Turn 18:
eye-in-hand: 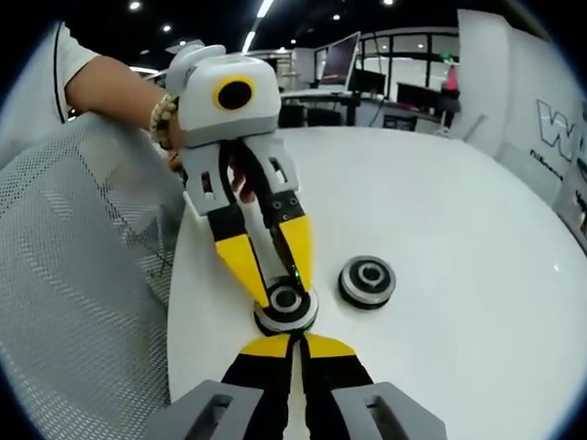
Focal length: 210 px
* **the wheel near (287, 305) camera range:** 11.9 cm
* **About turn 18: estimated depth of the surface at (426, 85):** 223.3 cm
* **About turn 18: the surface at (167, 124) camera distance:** 16.1 cm
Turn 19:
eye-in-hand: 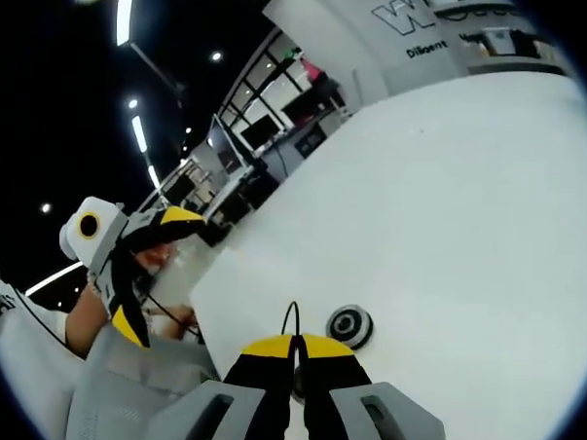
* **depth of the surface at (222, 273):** 47.1 cm
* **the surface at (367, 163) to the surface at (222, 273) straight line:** 41.9 cm
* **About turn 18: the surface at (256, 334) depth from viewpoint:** 12.1 cm
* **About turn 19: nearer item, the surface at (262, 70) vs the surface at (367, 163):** the surface at (367, 163)
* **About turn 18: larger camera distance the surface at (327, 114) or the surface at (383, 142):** the surface at (327, 114)
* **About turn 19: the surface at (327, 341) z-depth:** 8.5 cm
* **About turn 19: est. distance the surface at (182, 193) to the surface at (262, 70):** 271.6 cm
